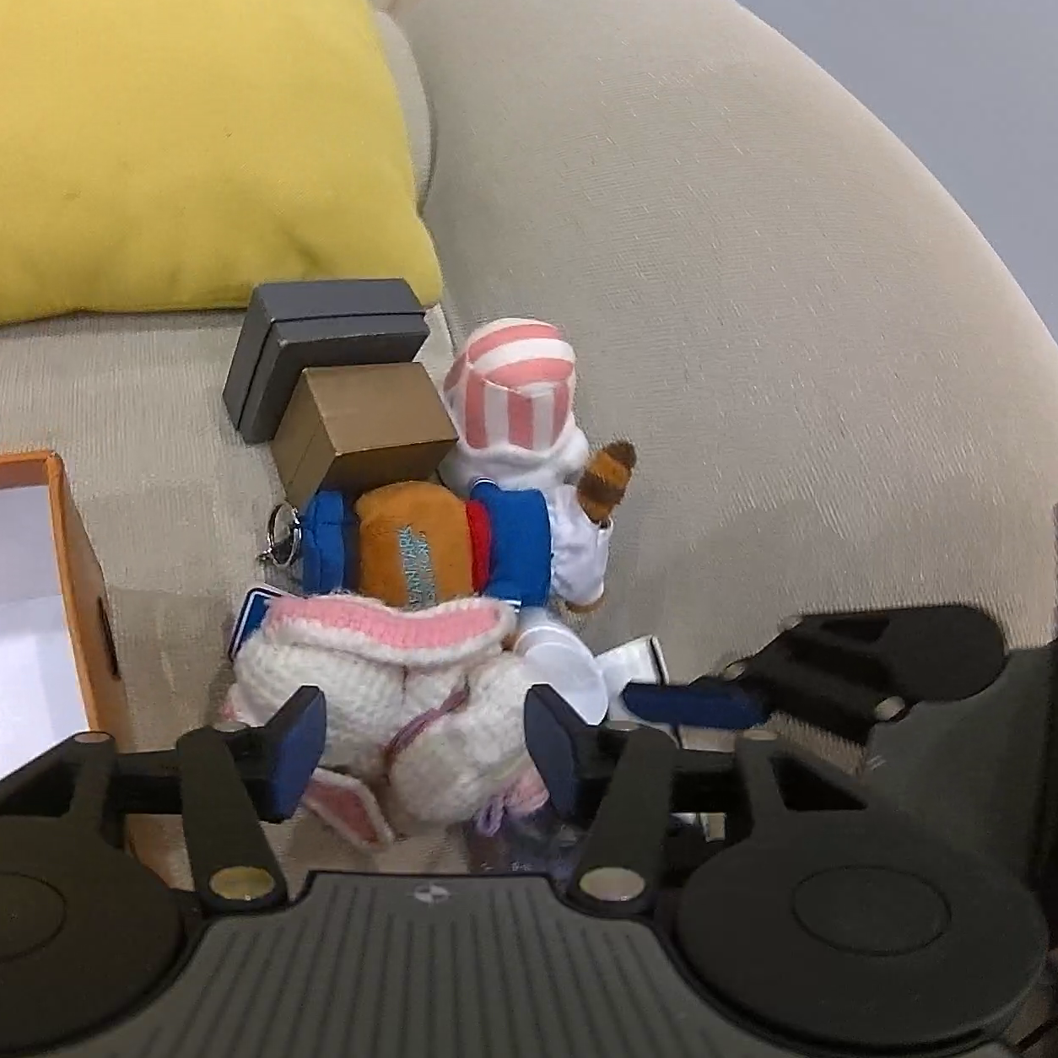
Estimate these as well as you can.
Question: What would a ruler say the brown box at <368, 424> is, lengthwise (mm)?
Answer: roughly 73mm

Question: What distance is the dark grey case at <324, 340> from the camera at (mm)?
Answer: roughly 230mm

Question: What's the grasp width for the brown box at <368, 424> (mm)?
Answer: roughly 51mm

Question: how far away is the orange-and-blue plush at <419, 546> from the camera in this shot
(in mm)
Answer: roughly 228mm

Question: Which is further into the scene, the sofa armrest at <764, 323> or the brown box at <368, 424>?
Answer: the sofa armrest

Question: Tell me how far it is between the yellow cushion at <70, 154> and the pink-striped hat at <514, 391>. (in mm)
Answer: roughly 210mm

